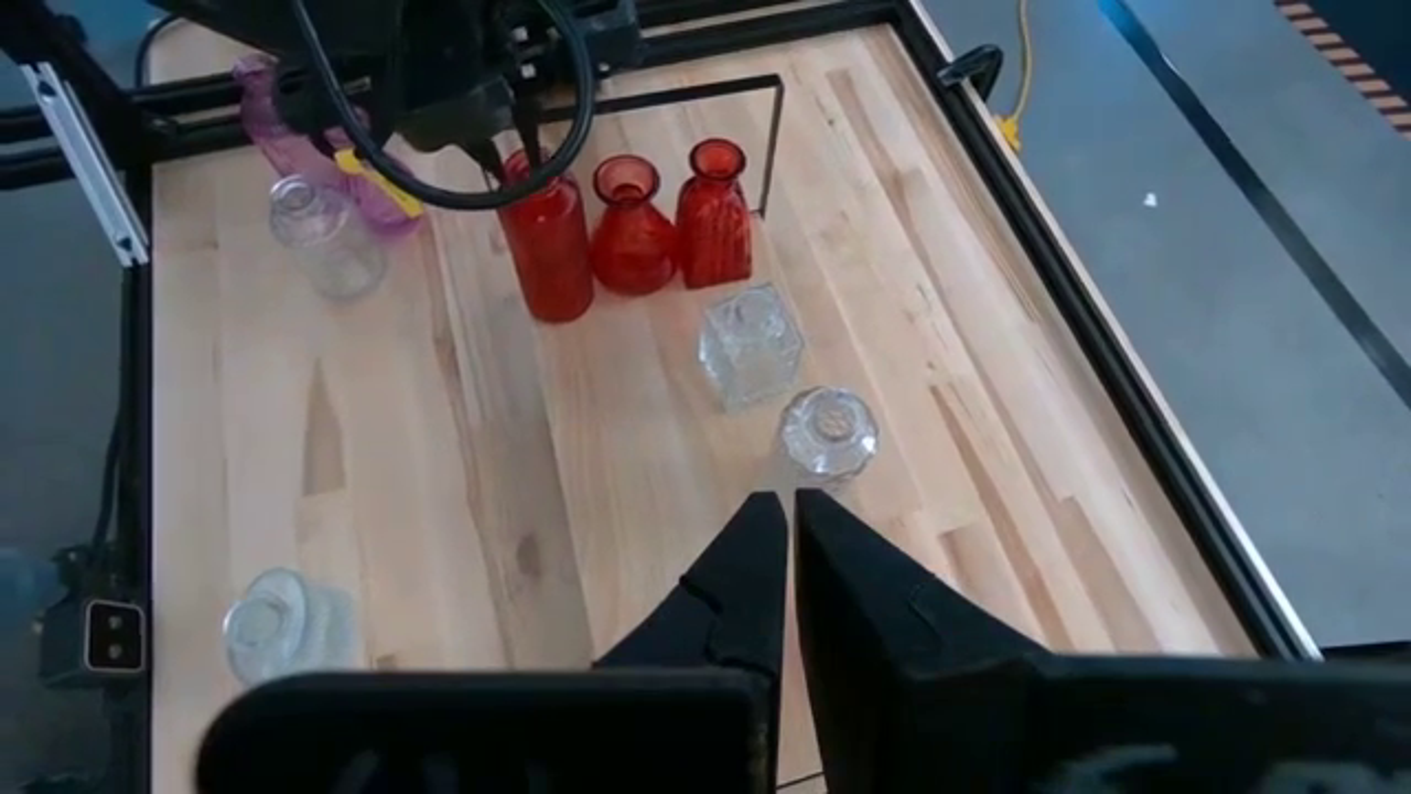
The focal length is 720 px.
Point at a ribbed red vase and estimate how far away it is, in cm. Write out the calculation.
Location: (633, 234)
Edges: (629, 294), (637, 158)
Size in the image = √((637 - 629)² + (294 - 158)²) = 136 px
Real size ≈ 10.0 cm
Depth = focal length · real size / size in the image = 720 · 10.0 / 136 = 52.9 cm
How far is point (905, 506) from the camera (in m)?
0.536
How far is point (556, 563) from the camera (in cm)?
50.6
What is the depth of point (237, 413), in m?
0.541
